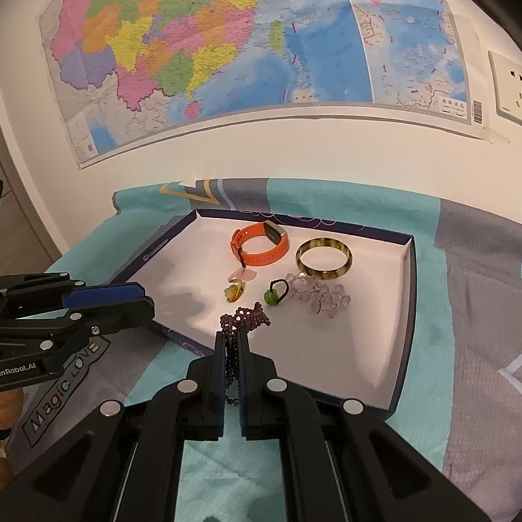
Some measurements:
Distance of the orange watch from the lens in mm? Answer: 293 mm
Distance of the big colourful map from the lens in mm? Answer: 356 mm
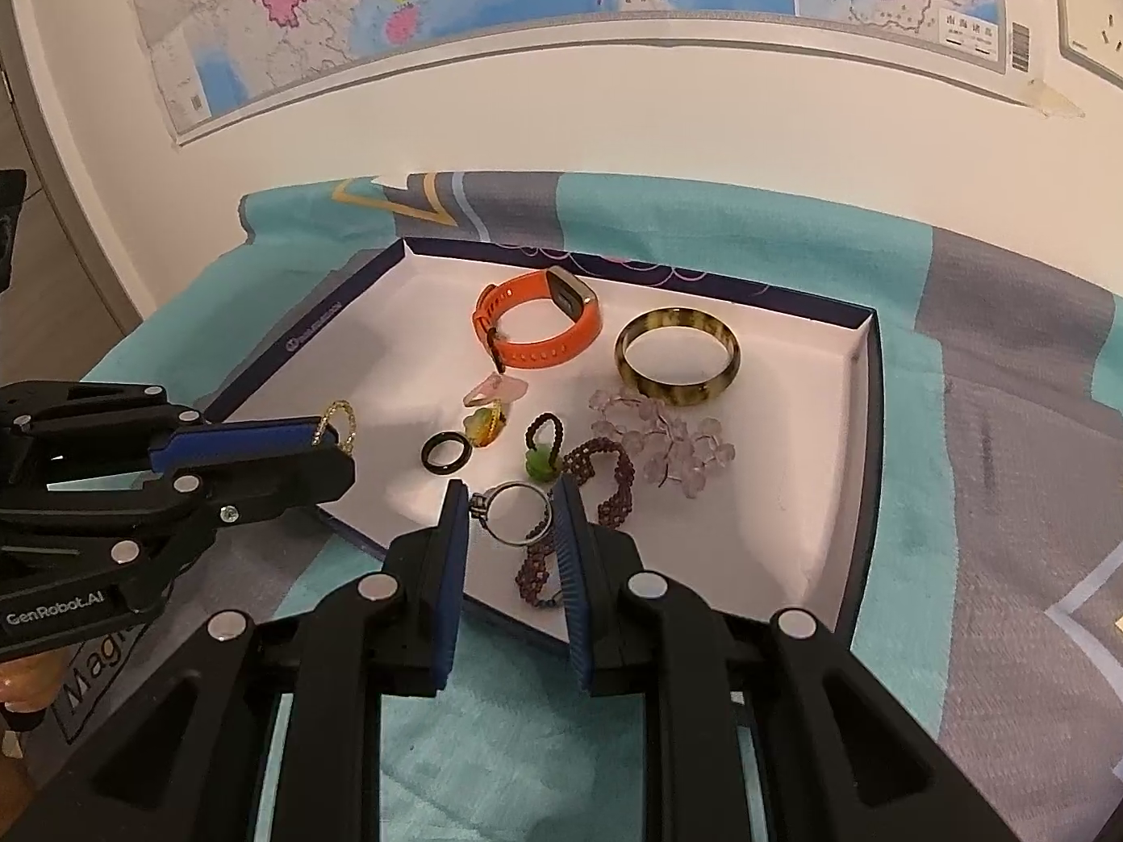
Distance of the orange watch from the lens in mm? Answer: 271 mm
